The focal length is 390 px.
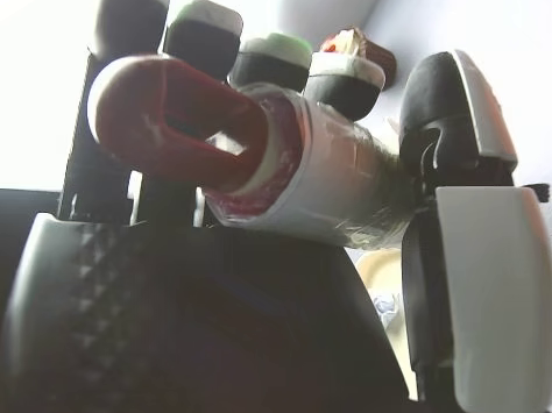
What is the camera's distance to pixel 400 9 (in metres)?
0.433

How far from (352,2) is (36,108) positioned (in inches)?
16.79

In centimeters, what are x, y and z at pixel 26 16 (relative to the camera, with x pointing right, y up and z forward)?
(-28.2, 21.5, 44.2)

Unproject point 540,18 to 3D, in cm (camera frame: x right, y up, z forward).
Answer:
(20.1, 14.3, 28.1)

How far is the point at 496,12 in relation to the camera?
0.316 m

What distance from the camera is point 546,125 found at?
0.275m

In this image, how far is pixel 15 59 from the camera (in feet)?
1.541

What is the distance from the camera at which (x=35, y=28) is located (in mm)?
452

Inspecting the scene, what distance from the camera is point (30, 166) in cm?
56.1

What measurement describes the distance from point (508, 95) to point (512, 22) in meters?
0.059

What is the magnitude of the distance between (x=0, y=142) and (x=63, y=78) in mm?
134

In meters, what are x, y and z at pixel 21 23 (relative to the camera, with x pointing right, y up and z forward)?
(-0.290, 0.209, 0.446)

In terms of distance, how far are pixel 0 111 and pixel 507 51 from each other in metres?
0.579

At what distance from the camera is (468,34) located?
1.123 feet

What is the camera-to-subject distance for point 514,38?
301 mm

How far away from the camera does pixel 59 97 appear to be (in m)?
0.508
